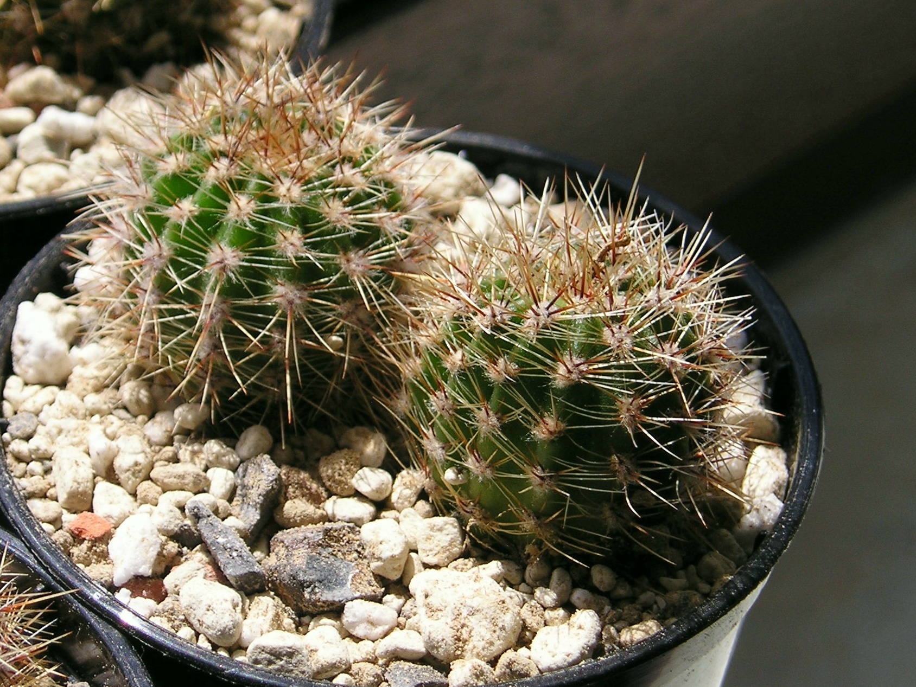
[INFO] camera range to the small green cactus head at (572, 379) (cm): 16.1
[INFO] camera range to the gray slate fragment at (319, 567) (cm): 17.6
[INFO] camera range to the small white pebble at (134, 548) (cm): 17.5
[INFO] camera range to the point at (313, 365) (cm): 18.6
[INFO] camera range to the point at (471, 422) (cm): 16.8
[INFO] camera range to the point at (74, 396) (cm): 19.6
